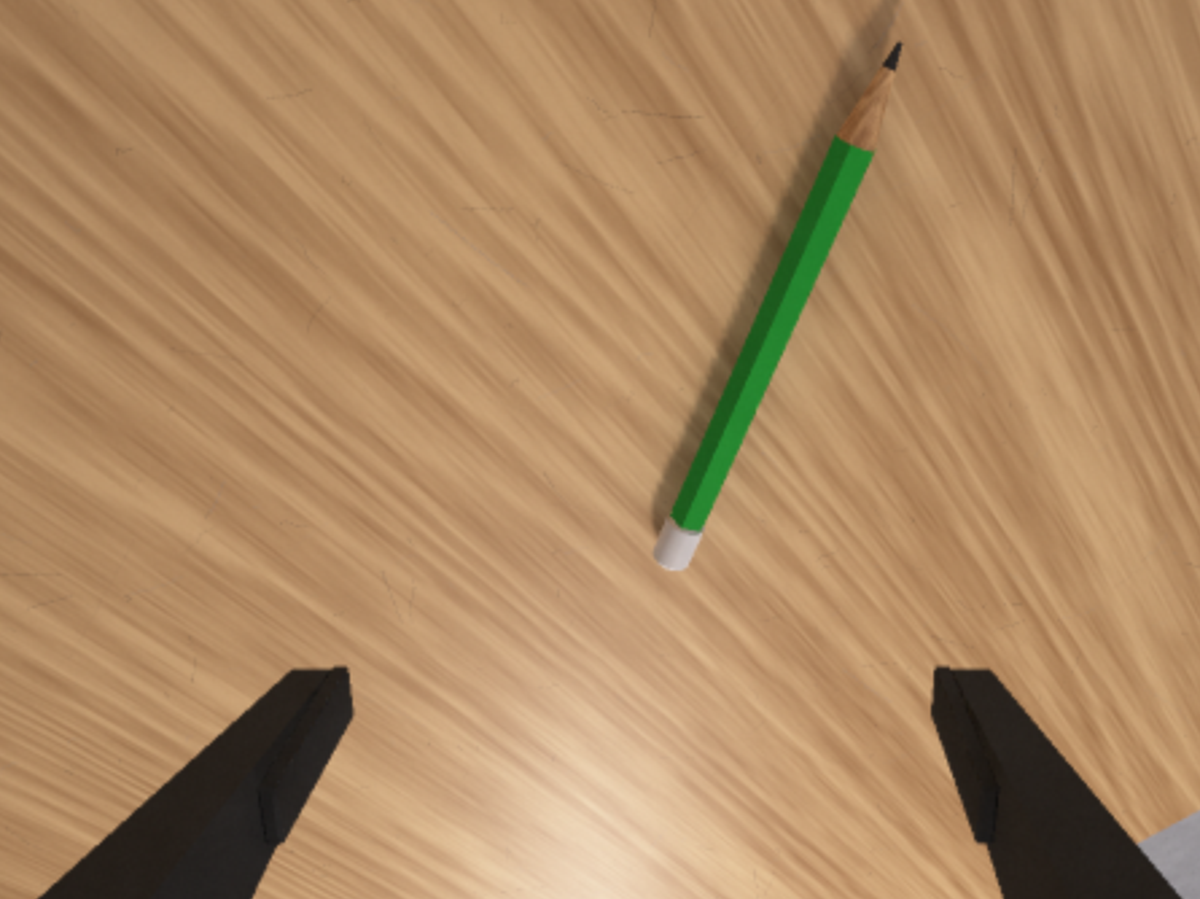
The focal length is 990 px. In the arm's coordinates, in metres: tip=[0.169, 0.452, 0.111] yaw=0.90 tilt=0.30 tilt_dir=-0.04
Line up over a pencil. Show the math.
Pencil: at (776, 318)
Spot straight below the gripper: (599, 426)
Error right in the picture ≈ 0.038 m
Error up in the picture ≈ 0.028 m
Picture right, in the arm's axes = (cos(yaw), sin(yaw)) = (cos(0.90), sin(0.90)) = (0.622, 0.783)
Picture up, in the arm's axes = (-sin(yaw), cos(yaw)) = (-0.783, 0.622)
Move = error right * picture right + error up * picture up = 0.038 * (0.622, 0.783) + 0.028 * (-0.783, 0.622) = (0.002, 0.047) m
Goal = tip + move = (0.169, 0.452) + (0.002, 0.047) = (0.171, 0.499) m
Length of the move = sqrt(0.002^2 + 0.047^2) = 0.047 m
Lined up before moving (within 0.02 m)? 0.047 >= 0.02, so no
